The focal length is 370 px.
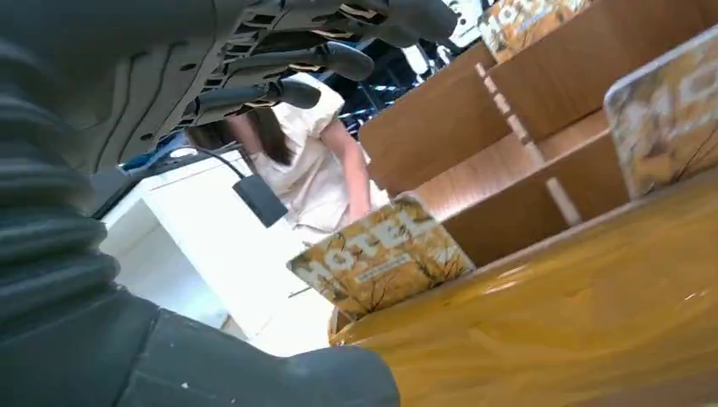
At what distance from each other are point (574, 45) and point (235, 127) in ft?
2.480

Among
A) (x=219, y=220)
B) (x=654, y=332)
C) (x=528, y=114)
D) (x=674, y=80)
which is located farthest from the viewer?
(x=219, y=220)

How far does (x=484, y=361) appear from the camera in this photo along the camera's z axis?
0.424 feet

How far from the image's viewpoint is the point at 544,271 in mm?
112

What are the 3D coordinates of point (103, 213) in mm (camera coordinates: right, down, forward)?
(-351, 4, 480)

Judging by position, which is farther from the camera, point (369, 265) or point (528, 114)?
point (528, 114)

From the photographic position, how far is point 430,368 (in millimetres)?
137

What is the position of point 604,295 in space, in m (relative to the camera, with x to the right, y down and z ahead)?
(0.071, 0.026, 0.109)

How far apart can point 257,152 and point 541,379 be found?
2.594ft

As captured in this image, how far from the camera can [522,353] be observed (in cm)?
12.4

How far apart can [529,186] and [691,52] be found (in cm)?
6.5

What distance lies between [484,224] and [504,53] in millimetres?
132

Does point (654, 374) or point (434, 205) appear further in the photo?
point (434, 205)

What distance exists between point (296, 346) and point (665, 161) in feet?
1.166

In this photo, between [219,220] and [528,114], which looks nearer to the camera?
[528,114]

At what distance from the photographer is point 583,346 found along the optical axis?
11.6cm

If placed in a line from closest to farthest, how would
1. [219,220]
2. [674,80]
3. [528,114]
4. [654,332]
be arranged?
[674,80] < [654,332] < [528,114] < [219,220]

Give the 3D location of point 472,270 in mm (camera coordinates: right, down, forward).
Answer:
(36, 21, 125)

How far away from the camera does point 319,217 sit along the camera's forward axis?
32.88 inches

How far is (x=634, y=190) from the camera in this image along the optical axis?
10.0 cm

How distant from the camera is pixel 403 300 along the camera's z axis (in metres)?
0.138

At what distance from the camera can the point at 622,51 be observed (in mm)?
191
